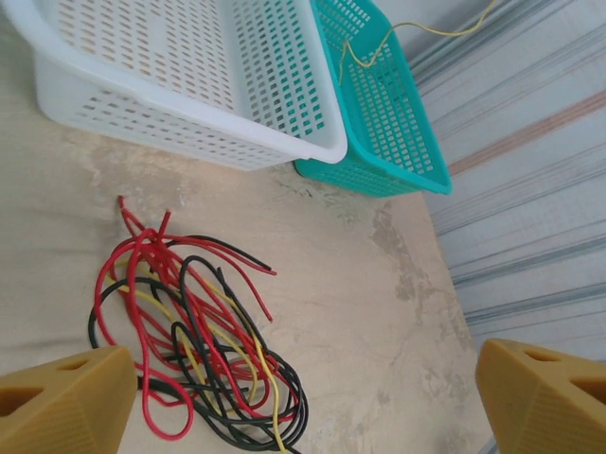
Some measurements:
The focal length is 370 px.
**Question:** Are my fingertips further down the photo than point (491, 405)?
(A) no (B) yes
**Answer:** (A)

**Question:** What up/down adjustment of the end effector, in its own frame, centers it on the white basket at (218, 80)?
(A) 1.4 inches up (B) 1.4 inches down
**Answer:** (A)

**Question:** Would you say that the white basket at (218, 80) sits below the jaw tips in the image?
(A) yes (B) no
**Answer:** (B)

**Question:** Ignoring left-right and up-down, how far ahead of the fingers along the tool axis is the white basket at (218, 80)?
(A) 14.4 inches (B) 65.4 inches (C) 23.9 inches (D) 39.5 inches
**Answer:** (A)

